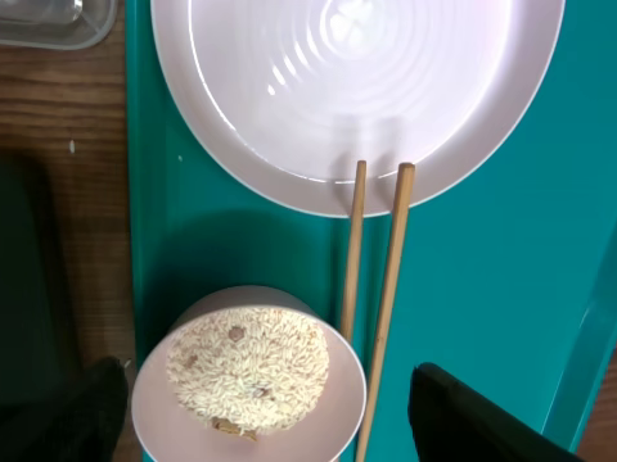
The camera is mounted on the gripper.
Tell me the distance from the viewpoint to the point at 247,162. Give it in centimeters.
From where the picture was taken, the point at 247,162 is about 20.3 centimeters away.
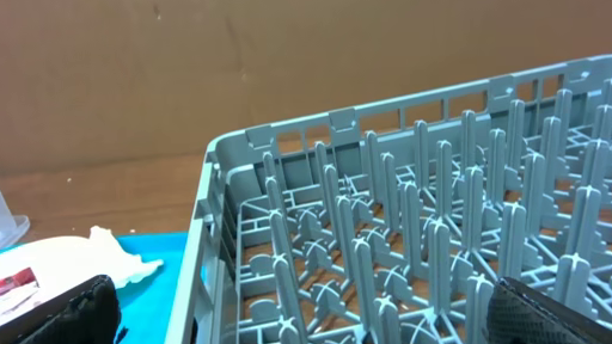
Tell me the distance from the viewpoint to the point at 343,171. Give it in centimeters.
From where the picture was taken, the point at 343,171 is about 46.6 centimeters away.
